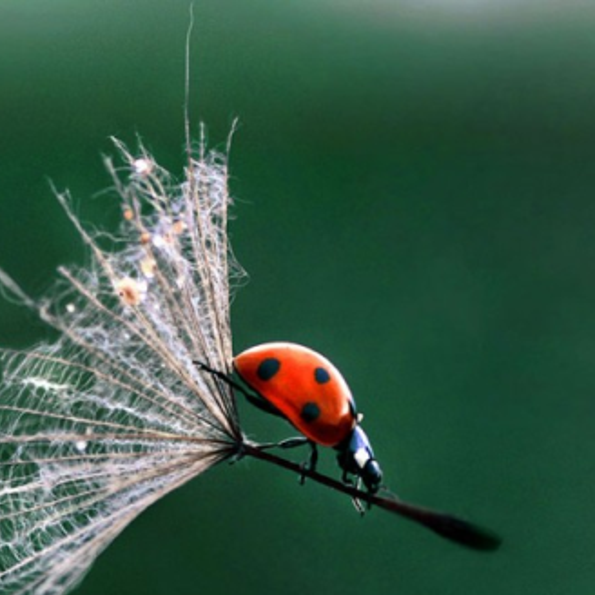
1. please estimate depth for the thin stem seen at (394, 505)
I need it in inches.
Close to 2.6 in.
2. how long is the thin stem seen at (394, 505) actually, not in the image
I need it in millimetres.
My estimate is 12 mm.
